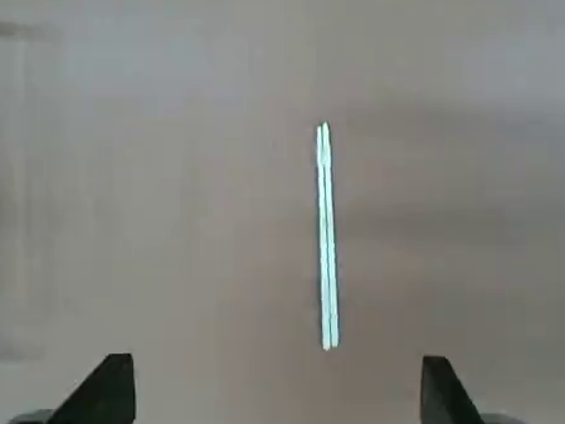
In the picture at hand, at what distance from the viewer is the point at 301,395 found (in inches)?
20.63

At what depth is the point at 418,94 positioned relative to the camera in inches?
17.58

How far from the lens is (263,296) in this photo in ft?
1.636

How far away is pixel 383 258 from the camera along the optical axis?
1.592 ft

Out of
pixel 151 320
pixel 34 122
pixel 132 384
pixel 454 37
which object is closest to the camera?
pixel 132 384

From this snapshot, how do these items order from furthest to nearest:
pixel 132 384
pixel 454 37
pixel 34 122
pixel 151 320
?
1. pixel 151 320
2. pixel 34 122
3. pixel 454 37
4. pixel 132 384

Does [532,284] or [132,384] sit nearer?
[132,384]

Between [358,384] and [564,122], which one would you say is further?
[358,384]

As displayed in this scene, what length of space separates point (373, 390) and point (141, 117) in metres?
0.366

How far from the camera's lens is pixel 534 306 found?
0.491 metres

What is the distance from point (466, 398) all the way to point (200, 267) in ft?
1.321

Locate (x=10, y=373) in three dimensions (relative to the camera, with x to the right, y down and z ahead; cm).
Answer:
(-28.7, 17.0, 52.9)

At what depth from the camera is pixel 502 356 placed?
50.6 cm

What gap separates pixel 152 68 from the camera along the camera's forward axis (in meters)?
0.450

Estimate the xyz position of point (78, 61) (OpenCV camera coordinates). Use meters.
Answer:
(-0.186, -0.138, 0.451)

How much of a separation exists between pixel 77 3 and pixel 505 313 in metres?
0.509

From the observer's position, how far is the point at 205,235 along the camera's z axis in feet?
1.594

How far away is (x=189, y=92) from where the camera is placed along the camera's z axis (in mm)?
454

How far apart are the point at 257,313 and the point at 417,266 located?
0.169 meters

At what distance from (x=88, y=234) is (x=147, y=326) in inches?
4.37

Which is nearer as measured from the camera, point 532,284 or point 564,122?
point 564,122

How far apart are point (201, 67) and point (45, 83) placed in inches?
5.72

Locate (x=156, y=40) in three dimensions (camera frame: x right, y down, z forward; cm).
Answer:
(-11.4, -15.5, 44.4)
